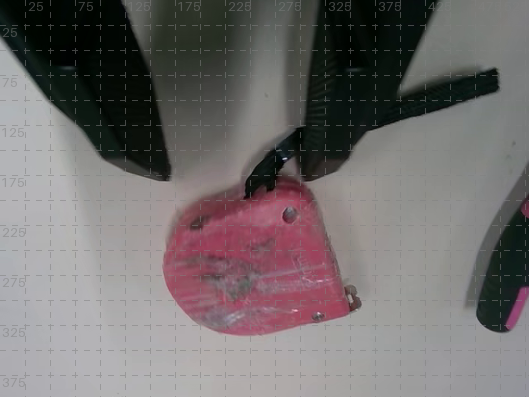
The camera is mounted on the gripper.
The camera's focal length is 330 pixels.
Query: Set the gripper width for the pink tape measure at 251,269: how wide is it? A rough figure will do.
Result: 6 cm.
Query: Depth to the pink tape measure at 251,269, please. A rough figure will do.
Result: 11 cm.
